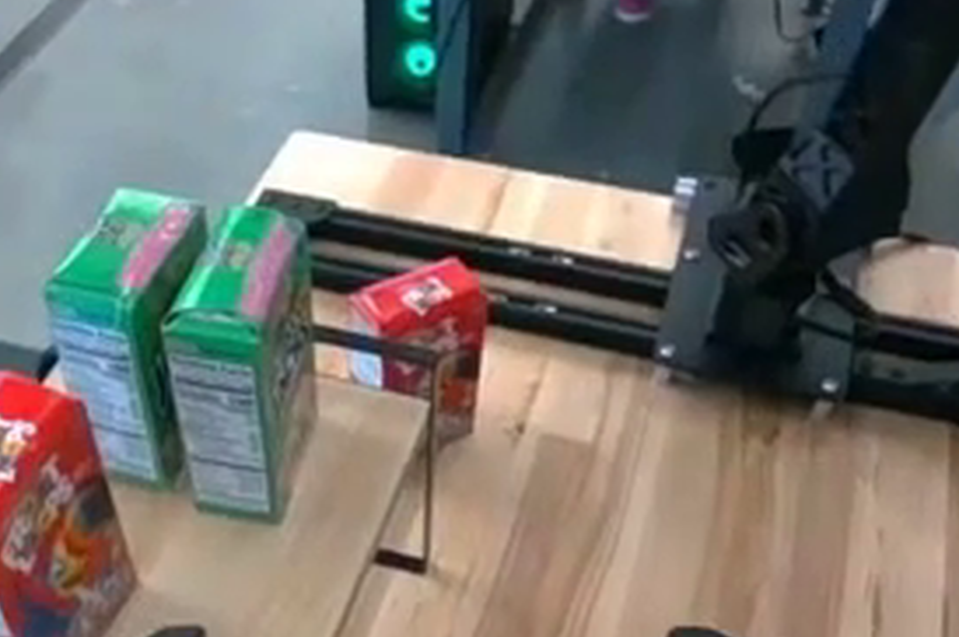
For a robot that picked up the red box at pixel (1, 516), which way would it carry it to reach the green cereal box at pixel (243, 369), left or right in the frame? right
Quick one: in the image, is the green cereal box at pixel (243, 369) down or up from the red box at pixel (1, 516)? up
